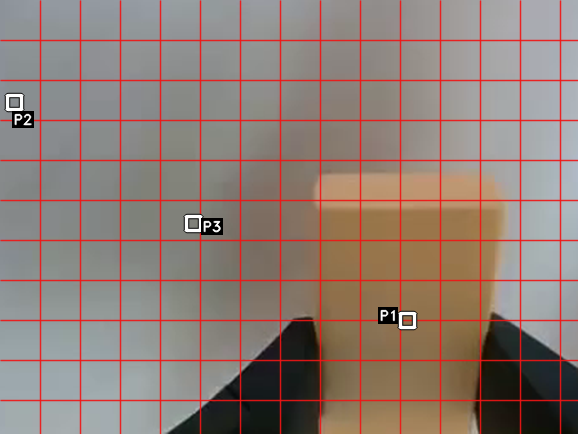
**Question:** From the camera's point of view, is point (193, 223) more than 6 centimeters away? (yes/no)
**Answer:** yes

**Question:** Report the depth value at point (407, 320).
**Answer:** Approximately 9.2 centimeters.

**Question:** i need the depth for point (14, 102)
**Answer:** 11.2 centimeters from the camera.

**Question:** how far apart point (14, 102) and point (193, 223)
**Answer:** 4.1 centimeters or so.

